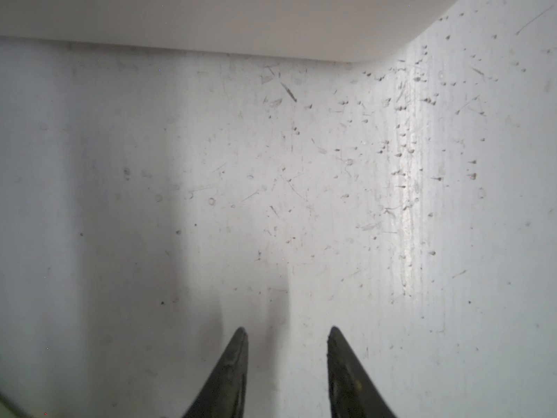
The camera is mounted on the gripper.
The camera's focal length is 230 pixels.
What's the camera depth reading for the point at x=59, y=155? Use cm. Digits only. 13.1
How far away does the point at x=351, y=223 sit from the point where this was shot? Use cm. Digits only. 12.5
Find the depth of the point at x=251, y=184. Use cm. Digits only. 12.6
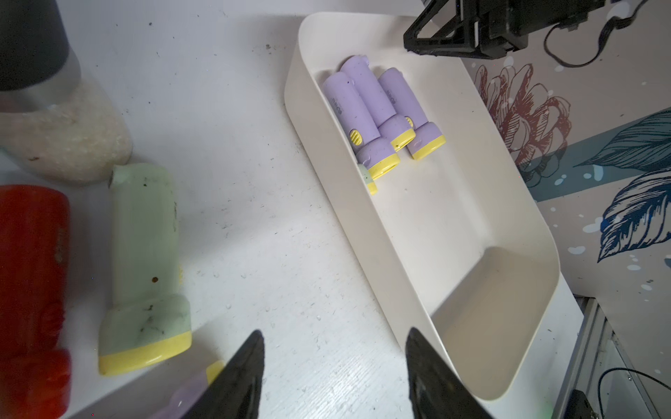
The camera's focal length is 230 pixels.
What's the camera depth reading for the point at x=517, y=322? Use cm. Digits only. 26.3
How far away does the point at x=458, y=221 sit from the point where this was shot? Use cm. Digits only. 35.5
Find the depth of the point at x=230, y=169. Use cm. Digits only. 22.2
